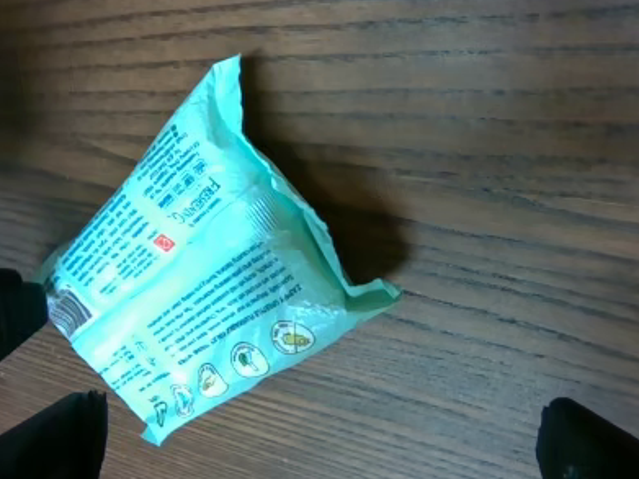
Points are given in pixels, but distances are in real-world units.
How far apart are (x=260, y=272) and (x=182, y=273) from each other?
2.7 centimetres

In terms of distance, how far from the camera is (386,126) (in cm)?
13.9

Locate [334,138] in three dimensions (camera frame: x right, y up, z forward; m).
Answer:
(0.004, 0.028, 0.145)

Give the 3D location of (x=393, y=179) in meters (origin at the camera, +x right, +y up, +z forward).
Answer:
(0.020, 0.017, 0.144)

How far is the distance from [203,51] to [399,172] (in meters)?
0.065

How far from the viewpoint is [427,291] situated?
0.154m

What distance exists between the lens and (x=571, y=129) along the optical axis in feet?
0.407

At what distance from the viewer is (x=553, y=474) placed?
90 millimetres

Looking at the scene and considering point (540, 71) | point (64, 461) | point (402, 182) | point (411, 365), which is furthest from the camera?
point (411, 365)

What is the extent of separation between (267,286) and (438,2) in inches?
3.26

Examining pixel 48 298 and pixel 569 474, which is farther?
pixel 48 298

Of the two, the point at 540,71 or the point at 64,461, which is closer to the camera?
the point at 64,461

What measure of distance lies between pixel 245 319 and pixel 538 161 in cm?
8.9

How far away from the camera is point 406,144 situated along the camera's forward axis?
5.49 inches

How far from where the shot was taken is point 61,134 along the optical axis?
17.9 cm

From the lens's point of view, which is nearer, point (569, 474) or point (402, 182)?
point (569, 474)

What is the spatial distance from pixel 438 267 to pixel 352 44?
0.212 feet

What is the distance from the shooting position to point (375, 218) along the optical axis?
0.494 ft

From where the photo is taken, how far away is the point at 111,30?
0.157m

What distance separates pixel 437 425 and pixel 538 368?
1.56 inches

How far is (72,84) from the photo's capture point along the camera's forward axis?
16.9 centimetres

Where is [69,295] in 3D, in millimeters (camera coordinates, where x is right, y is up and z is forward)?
(-83, -18, 177)

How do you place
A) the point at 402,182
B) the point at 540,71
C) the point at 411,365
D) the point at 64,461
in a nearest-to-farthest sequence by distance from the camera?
1. the point at 64,461
2. the point at 540,71
3. the point at 402,182
4. the point at 411,365
